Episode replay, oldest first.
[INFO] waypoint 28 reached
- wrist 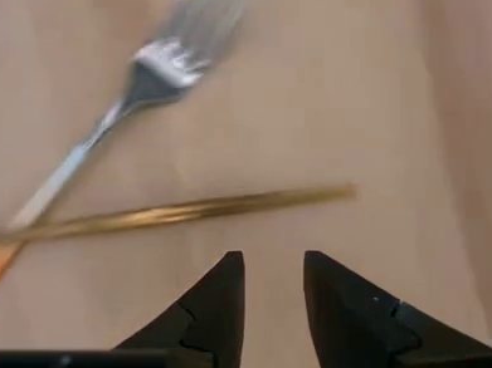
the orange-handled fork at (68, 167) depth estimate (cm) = 16
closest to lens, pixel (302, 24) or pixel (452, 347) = pixel (452, 347)
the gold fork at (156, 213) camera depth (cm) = 16
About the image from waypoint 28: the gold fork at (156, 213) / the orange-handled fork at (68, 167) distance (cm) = 4
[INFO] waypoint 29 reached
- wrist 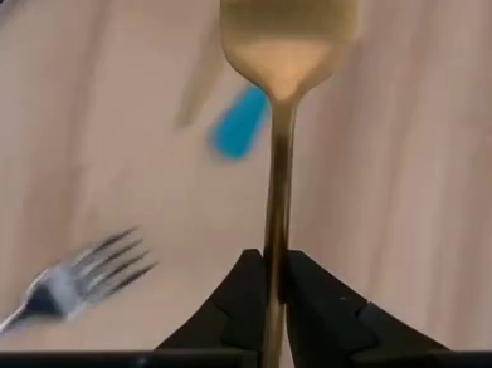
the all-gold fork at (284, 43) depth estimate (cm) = 8
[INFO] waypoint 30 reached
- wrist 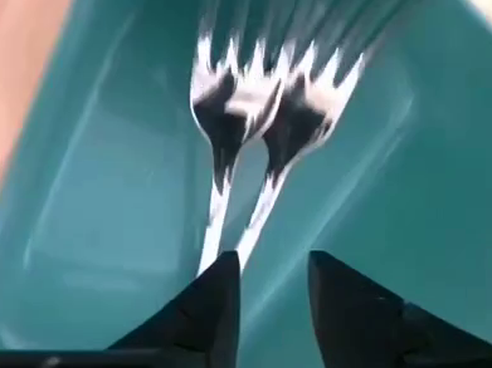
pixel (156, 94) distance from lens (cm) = 13
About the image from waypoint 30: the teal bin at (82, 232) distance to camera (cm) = 15
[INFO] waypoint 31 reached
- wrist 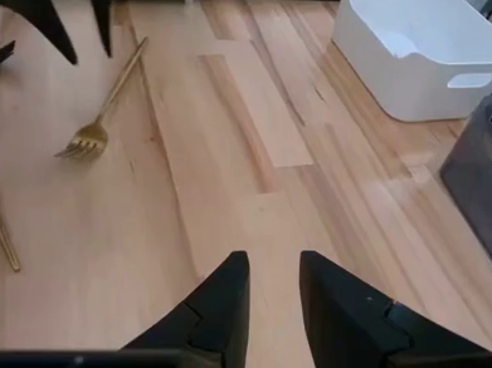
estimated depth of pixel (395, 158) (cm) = 42
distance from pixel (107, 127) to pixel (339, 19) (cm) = 32
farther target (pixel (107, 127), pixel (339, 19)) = pixel (339, 19)
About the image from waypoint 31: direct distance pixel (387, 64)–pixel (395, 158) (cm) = 10
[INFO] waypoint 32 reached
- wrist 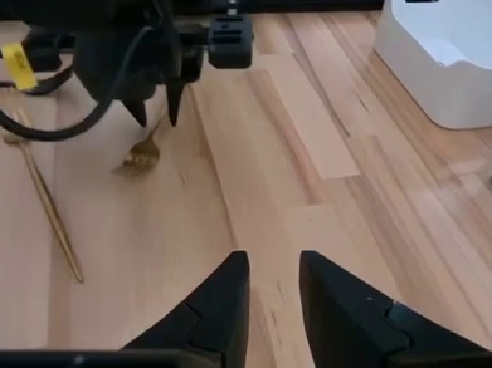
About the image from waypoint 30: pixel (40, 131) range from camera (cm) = 13
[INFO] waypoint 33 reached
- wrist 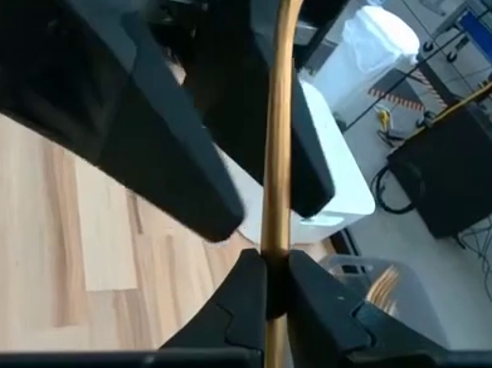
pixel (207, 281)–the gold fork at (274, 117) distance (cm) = 29
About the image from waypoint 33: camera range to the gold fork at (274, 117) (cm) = 10
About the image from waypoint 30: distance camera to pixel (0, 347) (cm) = 16
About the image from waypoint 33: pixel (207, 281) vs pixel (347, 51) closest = pixel (207, 281)
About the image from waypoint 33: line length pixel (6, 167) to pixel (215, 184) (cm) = 31
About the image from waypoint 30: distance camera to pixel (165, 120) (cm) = 14
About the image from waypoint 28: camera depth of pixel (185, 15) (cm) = 17
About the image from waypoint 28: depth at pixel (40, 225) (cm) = 16
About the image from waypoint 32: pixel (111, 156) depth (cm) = 37
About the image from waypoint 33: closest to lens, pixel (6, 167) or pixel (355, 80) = pixel (6, 167)
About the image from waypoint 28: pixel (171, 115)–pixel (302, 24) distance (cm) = 6
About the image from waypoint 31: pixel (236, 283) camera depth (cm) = 8
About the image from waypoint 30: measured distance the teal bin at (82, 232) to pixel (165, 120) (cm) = 5
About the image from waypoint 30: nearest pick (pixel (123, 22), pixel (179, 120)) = pixel (123, 22)
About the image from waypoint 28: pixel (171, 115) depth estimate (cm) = 16
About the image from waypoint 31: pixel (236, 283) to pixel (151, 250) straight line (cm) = 22
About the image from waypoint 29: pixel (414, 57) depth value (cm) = 23
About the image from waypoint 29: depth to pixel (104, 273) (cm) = 20
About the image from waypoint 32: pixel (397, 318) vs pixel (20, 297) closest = pixel (397, 318)
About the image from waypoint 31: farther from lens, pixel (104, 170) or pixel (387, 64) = pixel (387, 64)
